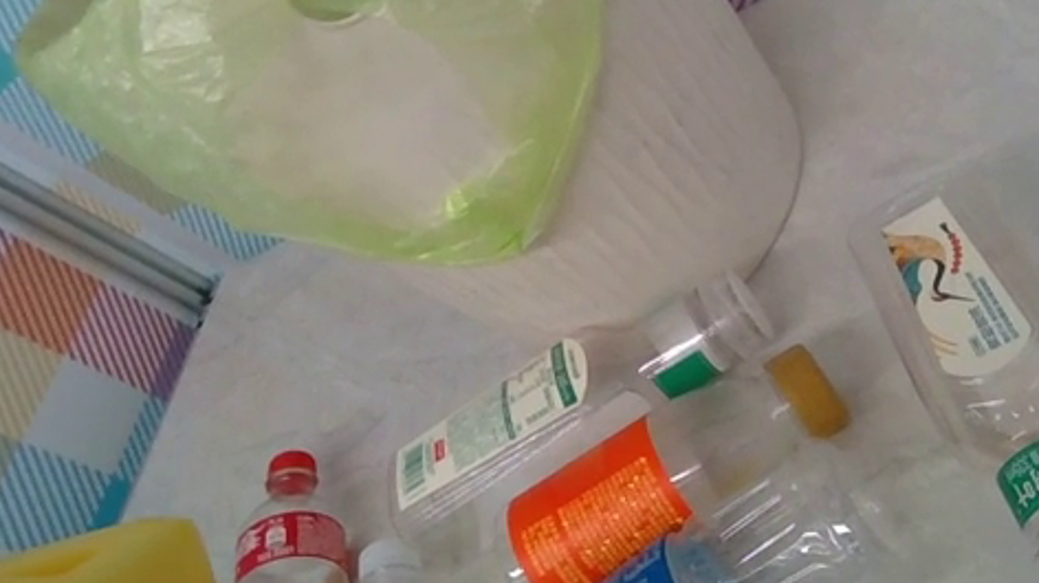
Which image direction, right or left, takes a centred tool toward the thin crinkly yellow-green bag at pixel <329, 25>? left
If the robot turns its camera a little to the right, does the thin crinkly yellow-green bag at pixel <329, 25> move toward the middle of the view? no
